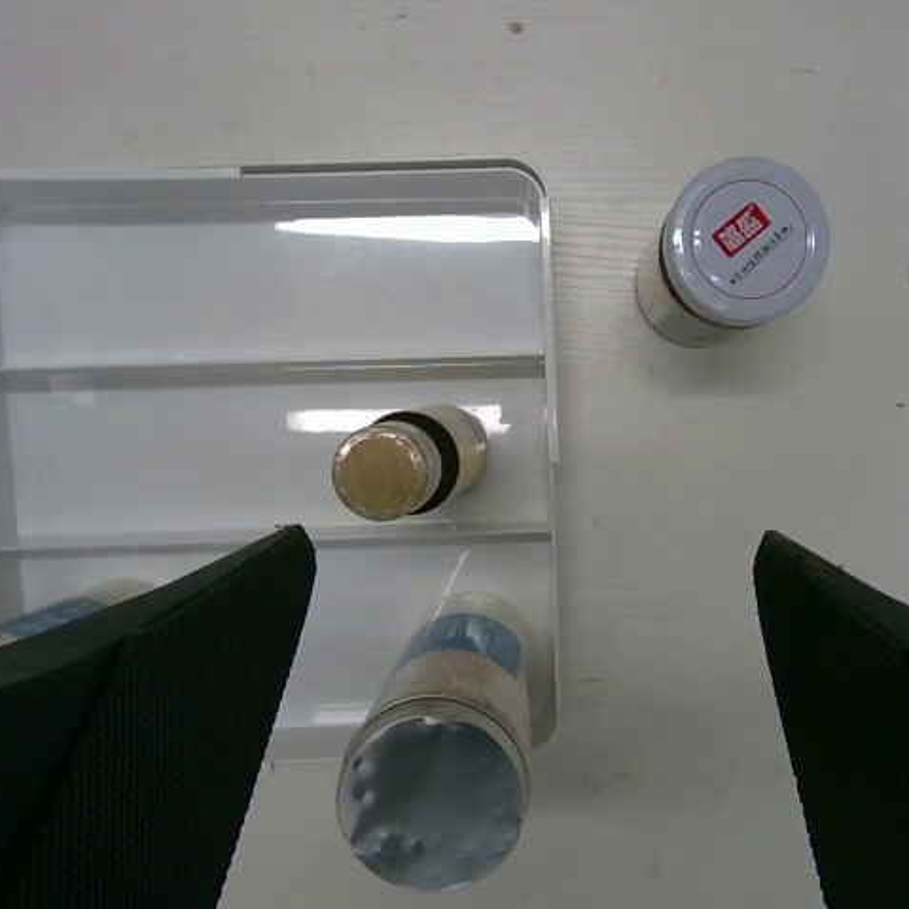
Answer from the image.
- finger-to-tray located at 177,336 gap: 285 mm.
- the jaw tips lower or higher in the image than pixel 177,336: Lower.
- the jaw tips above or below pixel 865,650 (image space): Above.
